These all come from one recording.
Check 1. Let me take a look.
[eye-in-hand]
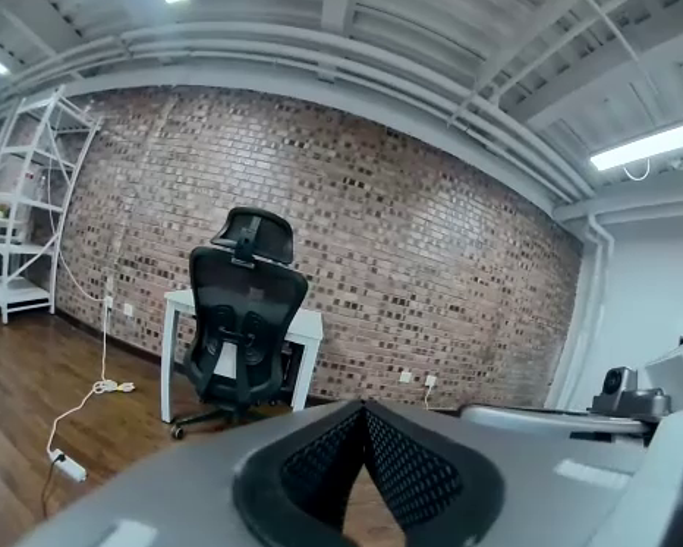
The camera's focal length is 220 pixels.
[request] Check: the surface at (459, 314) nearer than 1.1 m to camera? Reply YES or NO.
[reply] NO.
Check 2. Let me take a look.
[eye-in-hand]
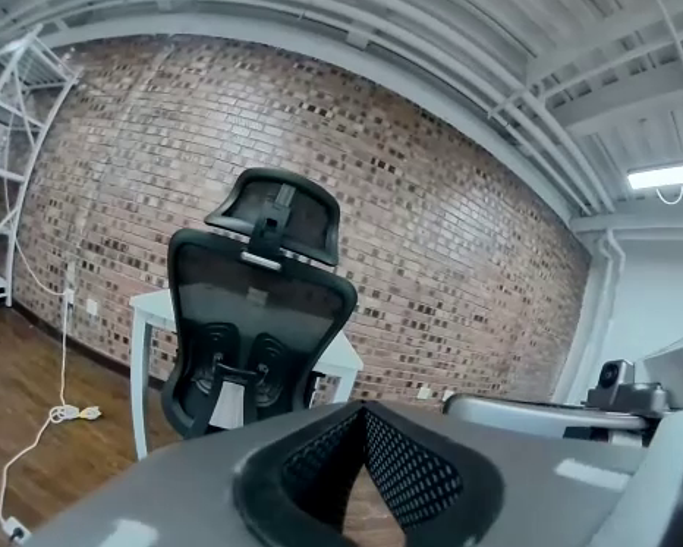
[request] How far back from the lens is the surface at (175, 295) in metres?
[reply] 0.53 m.
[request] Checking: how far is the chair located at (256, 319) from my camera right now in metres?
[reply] 0.58 m.
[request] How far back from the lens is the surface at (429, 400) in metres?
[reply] 1.43 m.
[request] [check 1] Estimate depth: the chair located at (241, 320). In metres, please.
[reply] 0.94 m.
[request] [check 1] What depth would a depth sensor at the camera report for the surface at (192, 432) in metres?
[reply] 0.93 m.
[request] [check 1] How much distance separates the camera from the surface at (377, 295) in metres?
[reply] 1.64 m.
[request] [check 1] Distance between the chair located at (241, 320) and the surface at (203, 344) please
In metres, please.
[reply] 0.24 m.
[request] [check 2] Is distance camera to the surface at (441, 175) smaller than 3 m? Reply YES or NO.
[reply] YES.
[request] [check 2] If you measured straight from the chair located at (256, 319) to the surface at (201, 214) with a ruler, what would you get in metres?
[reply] 0.90 m.
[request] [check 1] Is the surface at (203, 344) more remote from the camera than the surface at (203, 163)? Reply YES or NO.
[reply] NO.
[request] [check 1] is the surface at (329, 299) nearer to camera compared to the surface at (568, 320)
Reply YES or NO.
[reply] YES.
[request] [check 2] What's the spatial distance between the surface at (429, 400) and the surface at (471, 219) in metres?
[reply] 1.41 m.
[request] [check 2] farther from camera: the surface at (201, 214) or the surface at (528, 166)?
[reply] The surface at (528, 166).
